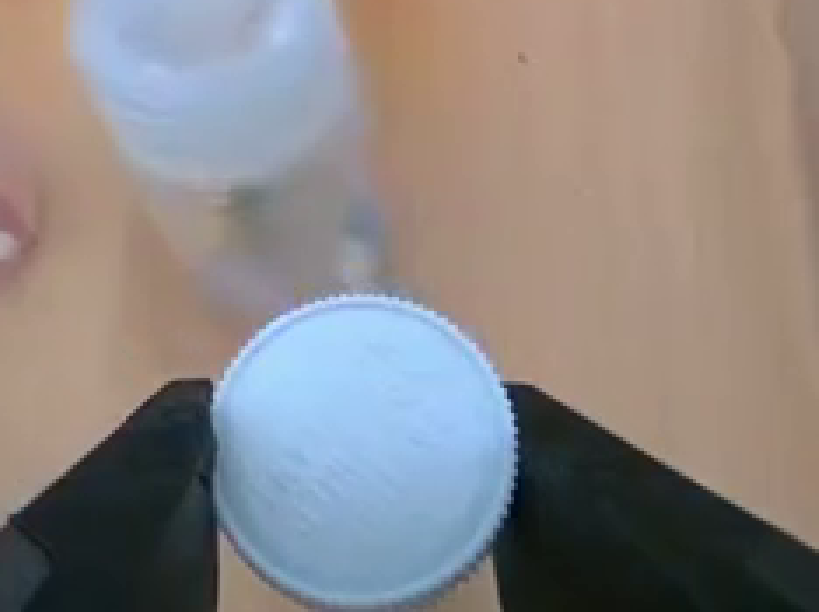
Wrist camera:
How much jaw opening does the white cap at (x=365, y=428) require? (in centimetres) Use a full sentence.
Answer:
To grasp the white cap at (x=365, y=428), the gripper must open about 2.4 centimeters.
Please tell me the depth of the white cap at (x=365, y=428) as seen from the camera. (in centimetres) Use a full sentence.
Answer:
The estimated depth of the white cap at (x=365, y=428) from the camera is 9.1 centimeters.
